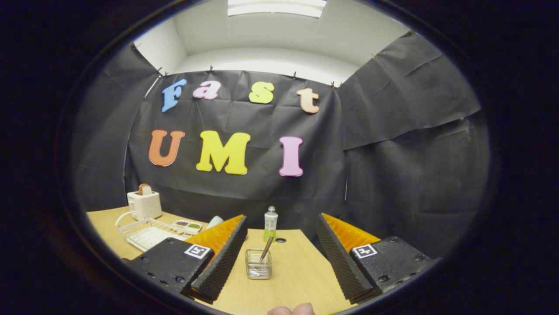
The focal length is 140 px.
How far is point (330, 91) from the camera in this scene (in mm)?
1097

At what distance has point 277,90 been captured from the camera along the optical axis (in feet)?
3.309

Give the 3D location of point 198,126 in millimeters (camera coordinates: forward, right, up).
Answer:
(828, -593, 278)

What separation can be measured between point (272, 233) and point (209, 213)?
1.584 ft

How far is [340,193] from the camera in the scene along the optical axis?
96.2cm

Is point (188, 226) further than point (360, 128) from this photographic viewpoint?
No

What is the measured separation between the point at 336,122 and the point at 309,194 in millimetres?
677

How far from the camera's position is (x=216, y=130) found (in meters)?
0.860

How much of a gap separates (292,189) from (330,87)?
111.2 cm

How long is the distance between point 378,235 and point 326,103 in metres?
1.180

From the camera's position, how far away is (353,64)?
1113 millimetres

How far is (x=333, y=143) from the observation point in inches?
40.31

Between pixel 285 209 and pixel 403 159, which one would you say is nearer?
pixel 403 159

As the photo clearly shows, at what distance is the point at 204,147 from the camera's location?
2.724 ft

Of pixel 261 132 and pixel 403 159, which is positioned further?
pixel 261 132

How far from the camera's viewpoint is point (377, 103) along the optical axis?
64.9 cm

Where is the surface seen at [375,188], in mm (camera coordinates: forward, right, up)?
(676, 536, -183)
